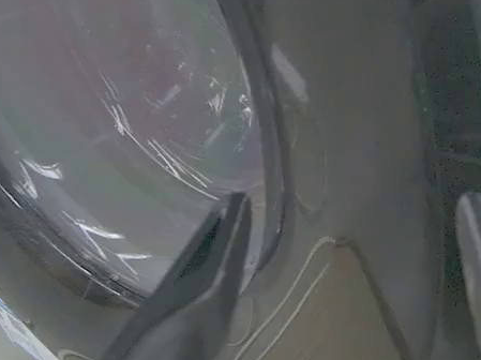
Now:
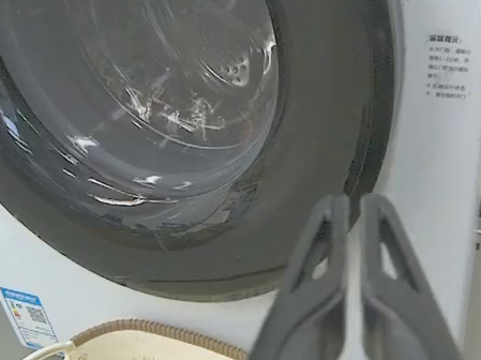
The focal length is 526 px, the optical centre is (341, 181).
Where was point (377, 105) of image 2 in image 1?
out of view
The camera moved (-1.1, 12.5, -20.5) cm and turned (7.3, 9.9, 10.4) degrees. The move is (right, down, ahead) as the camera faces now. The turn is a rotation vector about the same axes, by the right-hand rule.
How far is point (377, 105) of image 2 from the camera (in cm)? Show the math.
Match in image 1: out of view, so can't triangulate
Depth ≈ 35.5 cm
